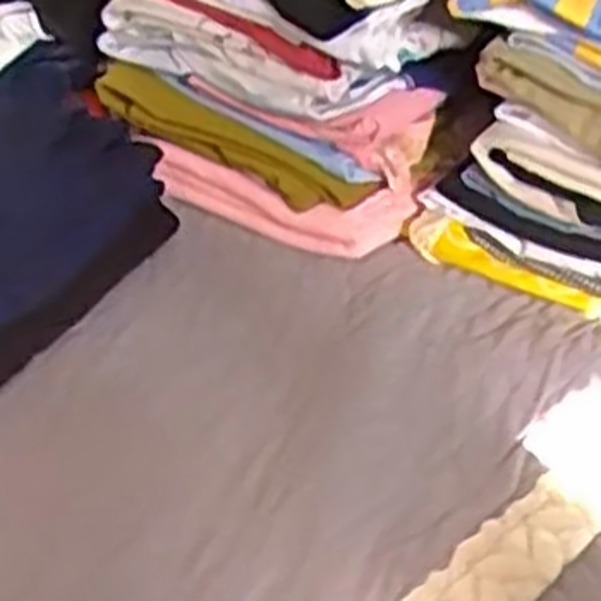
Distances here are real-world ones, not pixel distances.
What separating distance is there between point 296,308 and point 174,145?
0.161 meters

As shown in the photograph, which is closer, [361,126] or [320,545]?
[320,545]

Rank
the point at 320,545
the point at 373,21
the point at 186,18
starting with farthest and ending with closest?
the point at 186,18 > the point at 373,21 > the point at 320,545

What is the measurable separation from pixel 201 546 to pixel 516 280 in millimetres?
299

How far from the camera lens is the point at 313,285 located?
31.27 inches

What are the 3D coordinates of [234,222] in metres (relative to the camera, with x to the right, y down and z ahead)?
(-0.048, -0.057, 0.840)

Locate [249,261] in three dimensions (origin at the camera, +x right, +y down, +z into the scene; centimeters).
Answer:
(-3.6, -2.7, 81.8)

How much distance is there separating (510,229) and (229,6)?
0.814 ft

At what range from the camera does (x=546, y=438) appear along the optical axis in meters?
0.654

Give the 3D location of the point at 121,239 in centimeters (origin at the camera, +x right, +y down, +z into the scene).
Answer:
(-12.0, -4.1, 78.0)

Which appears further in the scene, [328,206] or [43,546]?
[328,206]

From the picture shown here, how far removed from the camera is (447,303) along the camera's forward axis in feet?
2.493

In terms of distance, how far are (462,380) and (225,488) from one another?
157 millimetres

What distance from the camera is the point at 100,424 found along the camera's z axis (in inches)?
27.79

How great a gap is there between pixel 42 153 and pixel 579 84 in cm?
36.5

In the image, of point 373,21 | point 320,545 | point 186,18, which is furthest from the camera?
point 186,18

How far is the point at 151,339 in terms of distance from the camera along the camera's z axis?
0.764 meters

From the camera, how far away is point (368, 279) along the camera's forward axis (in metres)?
0.786

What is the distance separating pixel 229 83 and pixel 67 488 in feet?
1.048

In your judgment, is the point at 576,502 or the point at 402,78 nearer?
the point at 576,502

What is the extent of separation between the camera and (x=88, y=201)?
774mm

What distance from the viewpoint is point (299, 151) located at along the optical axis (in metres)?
0.802

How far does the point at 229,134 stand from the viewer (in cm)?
82.4
